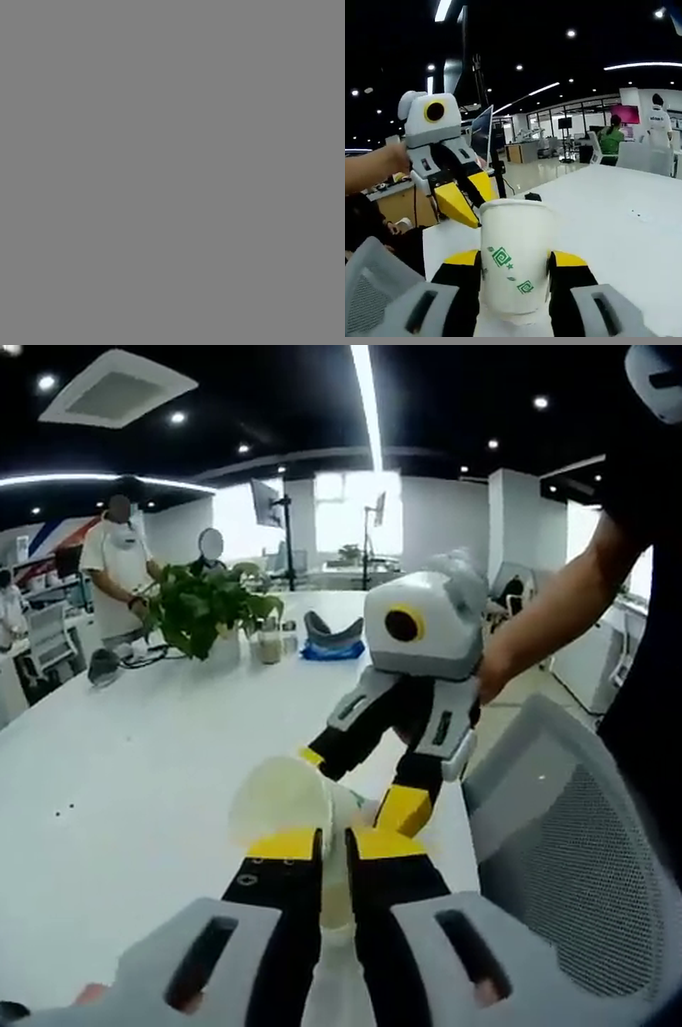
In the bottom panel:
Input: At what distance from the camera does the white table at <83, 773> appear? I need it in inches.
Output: around 15.3 in
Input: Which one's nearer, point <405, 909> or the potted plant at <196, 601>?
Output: point <405, 909>
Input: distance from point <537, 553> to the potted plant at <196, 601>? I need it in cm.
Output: around 538.8 cm
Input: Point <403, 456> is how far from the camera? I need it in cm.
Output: around 426.7 cm
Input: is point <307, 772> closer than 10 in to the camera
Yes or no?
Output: yes
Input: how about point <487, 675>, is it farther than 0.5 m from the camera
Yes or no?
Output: no
